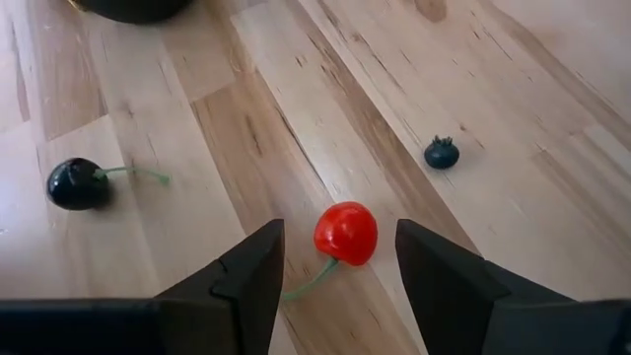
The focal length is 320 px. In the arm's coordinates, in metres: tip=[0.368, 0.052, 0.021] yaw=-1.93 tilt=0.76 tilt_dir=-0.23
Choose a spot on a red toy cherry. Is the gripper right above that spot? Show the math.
Red toy cherry: pixel (345, 234)
Where the gripper would land: (348, 246)
Error right in the picture ≈ -0.002 m
Error up in the picture ≈ 0.005 m
Picture right, in the arm's axes = (cos(yaw), sin(yaw)) = (cos(-1.93), sin(-1.93)) = (-0.352, -0.936)
Picture up, in the arm's axes = (-sin(yaw), cos(yaw)) = (0.936, -0.352)
Move = error right * picture right + error up * picture up = -0.002 * (-0.352, -0.936) + 0.005 * (0.936, -0.352) = (0.005, 0.000) m
New position = tip + move = (0.368, 0.052) + (0.005, 0.000) = (0.373, 0.052) m
Length of the move = sqrt(0.005^2 + 0.000^2) = 0.005 m
Lined up (within 0.02 m)? 0.005 < 0.02, so yes
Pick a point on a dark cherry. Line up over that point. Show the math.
Dark cherry: pixel (78, 184)
Where the gripper would land: (348, 246)
Error right in the picture ≈ -0.126 m
Error up in the picture ≈ 0.031 m
Picture right, in the arm's axes = (cos(yaw), sin(yaw)) = (cos(-1.93), sin(-1.93)) = (-0.352, -0.936)
Picture up, in the arm's axes = (-sin(yaw), cos(yaw)) = (0.936, -0.352)
Move = error right * picture right + error up * picture up = -0.126 * (-0.352, -0.936) + 0.031 * (0.936, -0.352) = (0.073, 0.107) m
New position = tip + move = (0.368, 0.052) + (0.073, 0.107) = (0.441, 0.159) m
Length of the move = sqrt(0.073^2 + 0.107^2) = 0.130 m
Lined up to begin with (within 0.02 m)? 0.130 >= 0.02, so no
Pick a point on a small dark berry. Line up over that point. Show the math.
Small dark berry: pixel (443, 152)
Where the gripper would land: (348, 246)
Error right in the picture ≈ 0.044 m
Error up in the picture ≈ 0.043 m
Picture right, in the arm's axes = (cos(yaw), sin(yaw)) = (cos(-1.93), sin(-1.93)) = (-0.352, -0.936)
Picture up, in the arm's axes = (-sin(yaw), cos(yaw)) = (0.936, -0.352)
Move = error right * picture right + error up * picture up = 0.044 * (-0.352, -0.936) + 0.043 * (0.936, -0.352) = (0.025, -0.056) m
New position = tip + move = (0.368, 0.052) + (0.025, -0.056) = (0.393, -0.004) m
Length of the move = sqrt(0.025^2 + (-0.056)^2) = 0.061 m
Lined up to begin with (within 0.02 m)? 0.061 >= 0.02, so no
